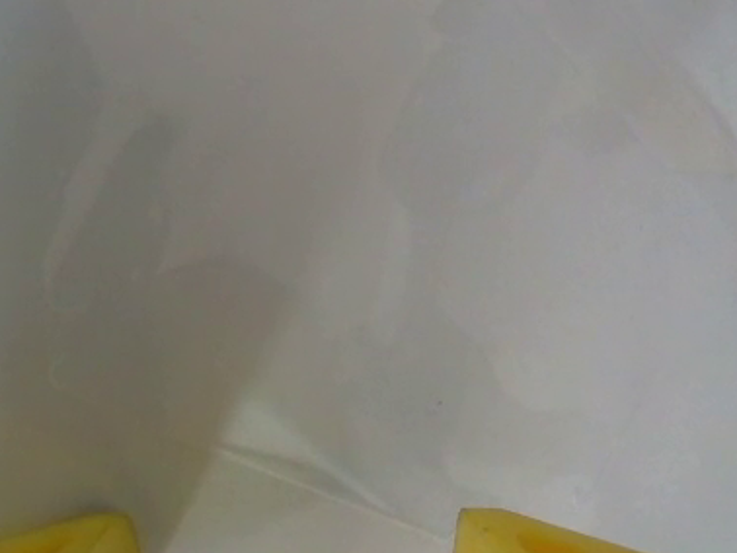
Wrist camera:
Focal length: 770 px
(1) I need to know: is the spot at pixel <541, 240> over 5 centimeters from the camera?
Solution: yes
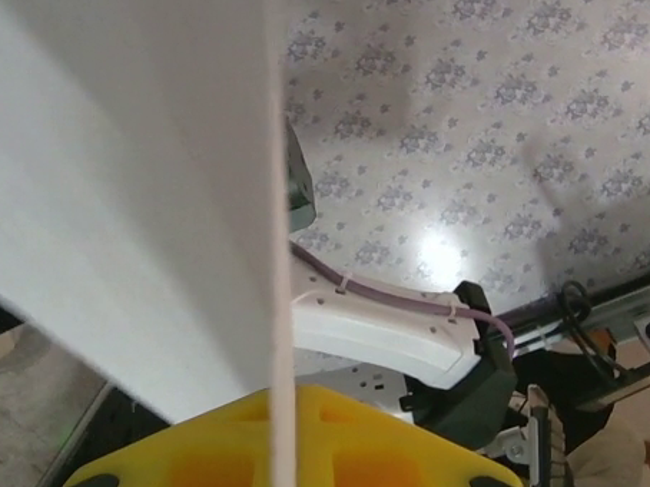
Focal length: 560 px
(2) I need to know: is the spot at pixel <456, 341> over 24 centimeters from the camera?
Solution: yes
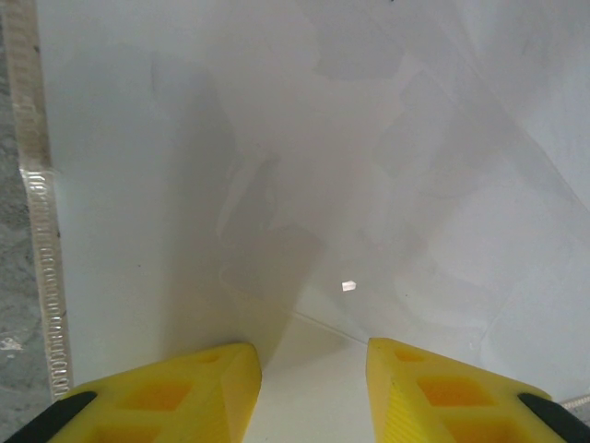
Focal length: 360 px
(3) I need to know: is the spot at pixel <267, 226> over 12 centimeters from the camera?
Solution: no
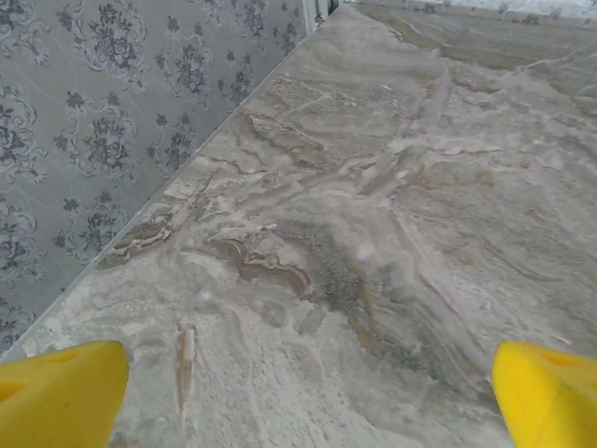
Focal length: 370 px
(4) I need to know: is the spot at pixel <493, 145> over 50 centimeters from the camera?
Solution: no
